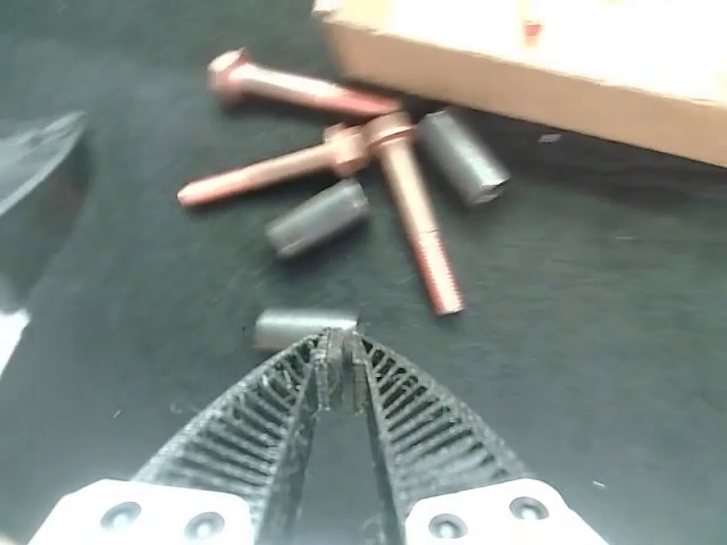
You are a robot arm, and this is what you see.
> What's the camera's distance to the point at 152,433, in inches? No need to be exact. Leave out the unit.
8
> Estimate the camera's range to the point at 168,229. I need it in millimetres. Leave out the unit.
220
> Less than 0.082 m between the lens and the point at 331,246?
no
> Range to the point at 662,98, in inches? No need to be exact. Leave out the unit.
6
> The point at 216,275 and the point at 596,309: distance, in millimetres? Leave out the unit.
145
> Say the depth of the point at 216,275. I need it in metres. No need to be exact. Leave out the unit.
0.21
